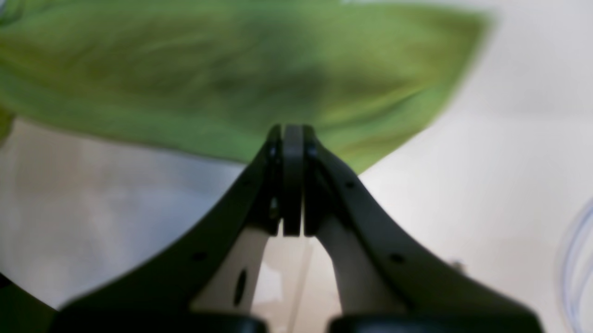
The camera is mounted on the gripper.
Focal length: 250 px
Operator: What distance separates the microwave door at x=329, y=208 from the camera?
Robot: Not in frame.
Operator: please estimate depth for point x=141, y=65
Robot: 20.5 cm.
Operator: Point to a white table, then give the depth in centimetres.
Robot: x=501, y=152, 20.6 cm
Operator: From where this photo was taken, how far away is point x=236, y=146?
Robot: 22.2 cm.
